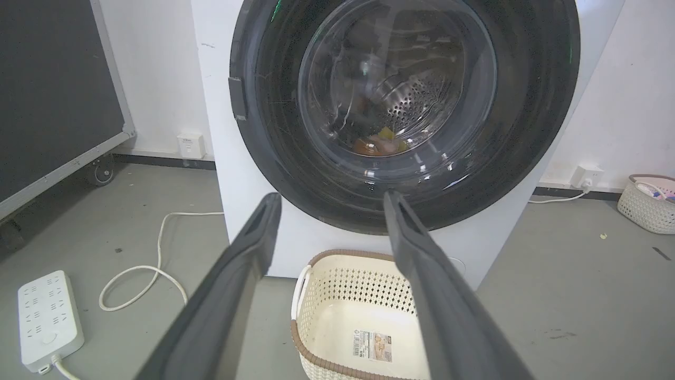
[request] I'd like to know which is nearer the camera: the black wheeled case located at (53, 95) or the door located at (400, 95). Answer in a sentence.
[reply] The door is the nearer one.
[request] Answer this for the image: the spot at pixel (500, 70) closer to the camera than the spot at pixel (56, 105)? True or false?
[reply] true
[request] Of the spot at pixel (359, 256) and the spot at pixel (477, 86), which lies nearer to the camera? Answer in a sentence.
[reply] The spot at pixel (477, 86) is the nearer one.
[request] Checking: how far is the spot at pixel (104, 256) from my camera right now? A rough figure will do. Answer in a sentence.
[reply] I'd estimate 70 centimeters.
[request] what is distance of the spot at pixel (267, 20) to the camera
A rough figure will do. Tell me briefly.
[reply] Depth: 34 centimeters.
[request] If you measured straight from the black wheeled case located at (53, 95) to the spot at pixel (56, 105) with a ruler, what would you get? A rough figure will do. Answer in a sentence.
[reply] That's roughly 3 centimeters.
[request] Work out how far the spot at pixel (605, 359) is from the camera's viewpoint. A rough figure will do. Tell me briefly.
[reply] 54 centimeters or so.
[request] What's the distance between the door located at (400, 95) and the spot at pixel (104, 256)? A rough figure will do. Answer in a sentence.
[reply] It comes to 88 centimeters.
